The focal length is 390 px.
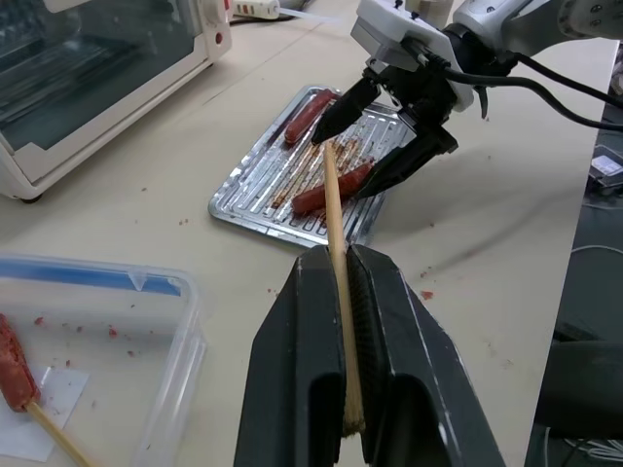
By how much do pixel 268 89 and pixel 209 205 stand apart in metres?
0.200

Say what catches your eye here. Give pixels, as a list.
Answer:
- thin pale wooden skewer [336, 254]

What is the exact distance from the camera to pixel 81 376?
240mm

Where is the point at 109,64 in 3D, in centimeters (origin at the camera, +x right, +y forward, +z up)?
(-19.1, 36.0, 16.1)

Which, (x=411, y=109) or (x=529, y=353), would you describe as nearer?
(x=529, y=353)

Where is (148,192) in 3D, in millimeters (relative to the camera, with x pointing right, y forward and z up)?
(-149, 352, 39)

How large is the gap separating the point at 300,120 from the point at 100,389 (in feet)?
0.968

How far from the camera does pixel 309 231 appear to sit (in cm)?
30.7

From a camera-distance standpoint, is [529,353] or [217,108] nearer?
[529,353]

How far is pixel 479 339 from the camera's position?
249mm

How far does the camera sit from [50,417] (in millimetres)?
224

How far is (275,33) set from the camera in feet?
1.848

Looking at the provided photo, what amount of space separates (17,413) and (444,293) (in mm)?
283

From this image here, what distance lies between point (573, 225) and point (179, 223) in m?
0.328

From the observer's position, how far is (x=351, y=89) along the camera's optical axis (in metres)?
0.331

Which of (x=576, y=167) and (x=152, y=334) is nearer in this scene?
(x=152, y=334)

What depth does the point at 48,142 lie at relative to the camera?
328mm

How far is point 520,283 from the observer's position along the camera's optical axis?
0.276 meters
